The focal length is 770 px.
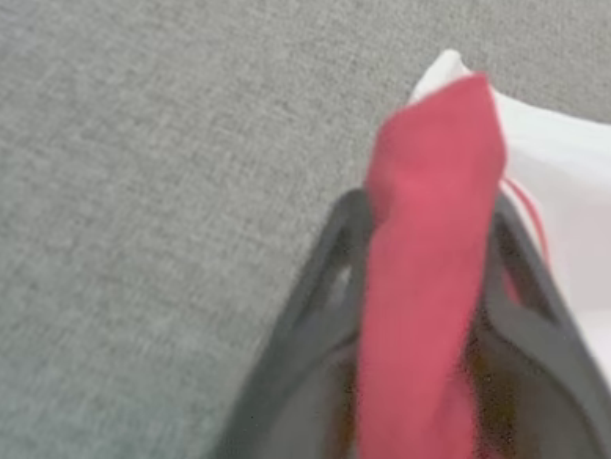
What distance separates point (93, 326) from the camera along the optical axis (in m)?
0.131

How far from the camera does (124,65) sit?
16.4 centimetres

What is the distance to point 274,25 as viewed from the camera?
0.186 m

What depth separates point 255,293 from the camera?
14.3 cm

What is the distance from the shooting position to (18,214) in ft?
0.453

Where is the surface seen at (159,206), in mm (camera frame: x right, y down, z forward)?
(-26, -5, 147)

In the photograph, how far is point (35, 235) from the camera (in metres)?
0.137

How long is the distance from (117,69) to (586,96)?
0.131 m

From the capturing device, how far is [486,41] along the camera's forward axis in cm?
21.3

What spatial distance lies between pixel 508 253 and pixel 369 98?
98 millimetres

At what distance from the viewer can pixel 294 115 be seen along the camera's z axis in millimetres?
170

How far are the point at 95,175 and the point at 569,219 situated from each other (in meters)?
0.091

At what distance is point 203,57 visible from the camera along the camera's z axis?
17.2 centimetres

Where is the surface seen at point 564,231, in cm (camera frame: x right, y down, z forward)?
(5.1, 0.1, 14.7)

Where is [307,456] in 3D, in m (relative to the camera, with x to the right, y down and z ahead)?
(0.000, 0.019, 0.067)
